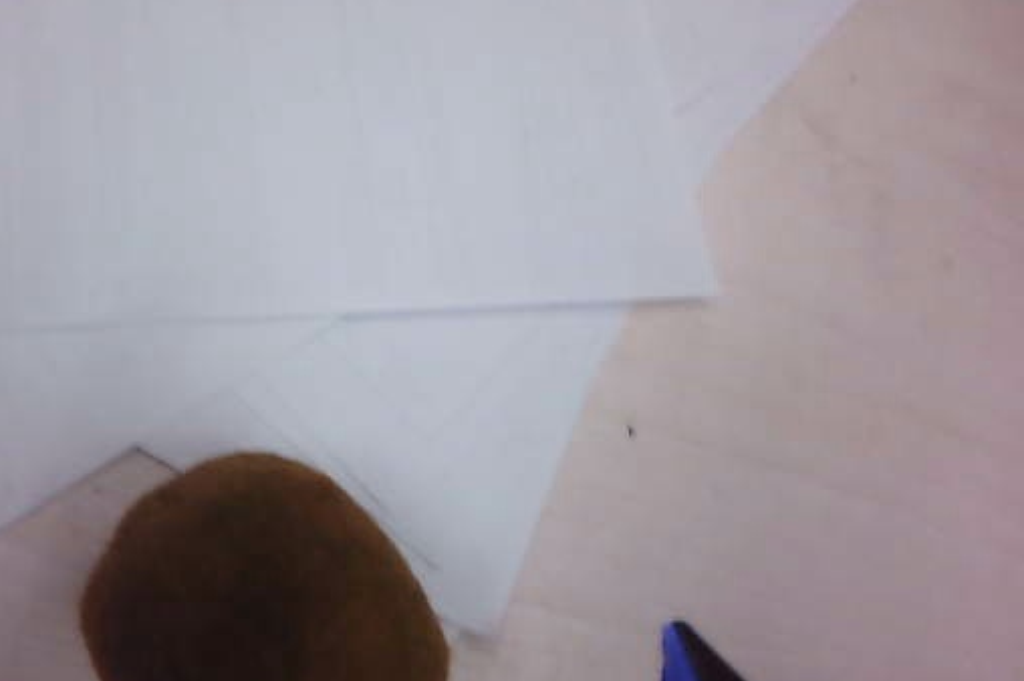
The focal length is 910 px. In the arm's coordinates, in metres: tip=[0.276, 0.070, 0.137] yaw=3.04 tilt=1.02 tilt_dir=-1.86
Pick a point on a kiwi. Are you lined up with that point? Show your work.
Kiwi: at (263, 611)
Where the gripper would land if it went straight down: (222, 659)
Offset right in the picture ~ 0.006 m
Offset up in the picture ~ 0.008 m
Picture right, in the arm's axes = (cos(yaw), sin(yaw)) = (cos(3.04), sin(3.04)) = (-0.995, 0.101)
Picture up, in the arm's axes = (-sin(yaw), cos(yaw)) = (-0.101, -0.995)
Move = offset right * picture right + offset up * picture up = 0.006 * (-0.995, 0.101) + 0.008 * (-0.101, -0.995) = (-0.007, -0.007) m
Goal = tip + move = (0.276, 0.070) + (-0.007, -0.007) = (0.269, 0.063) m
Distance to move = sqrt((-0.007)**2 + (-0.007)**2) = 0.010 m
Lined up (within 0.02 m)? 0.010 < 0.02, so yes
